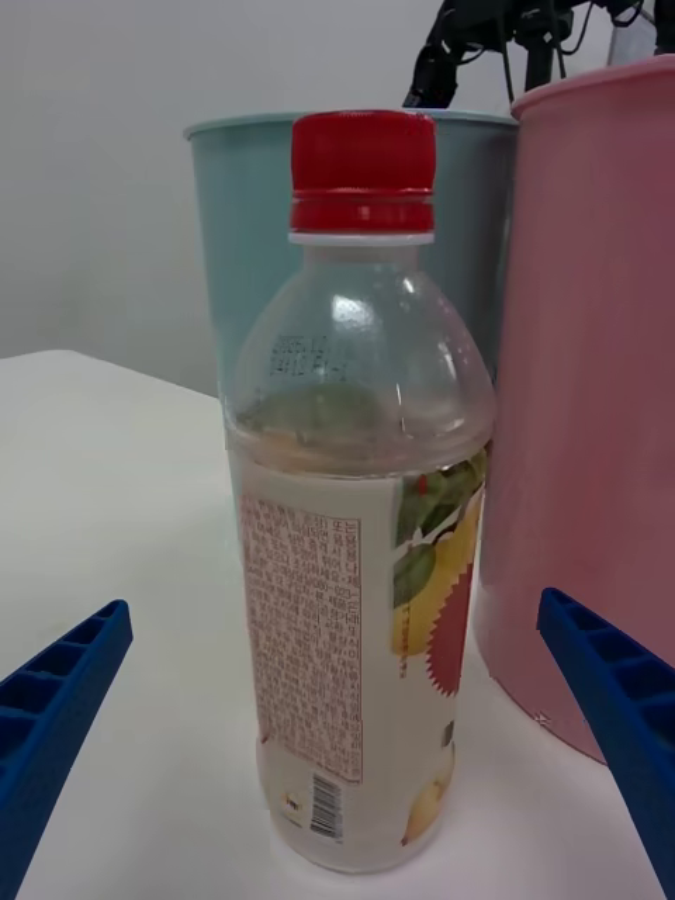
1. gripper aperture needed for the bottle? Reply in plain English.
6.0cm
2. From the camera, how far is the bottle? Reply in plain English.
The camera is 11.4cm from the bottle.
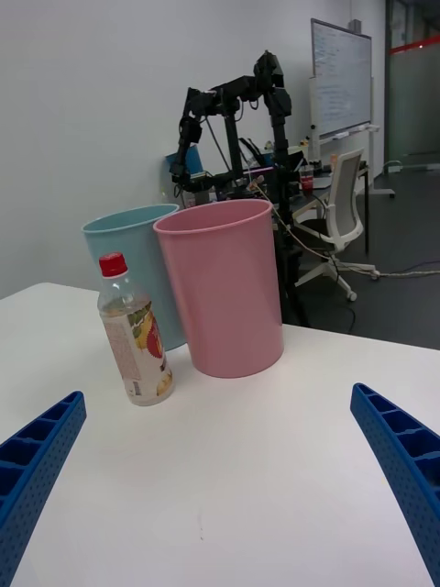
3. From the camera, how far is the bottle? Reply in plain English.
The camera is 45.0cm from the bottle.
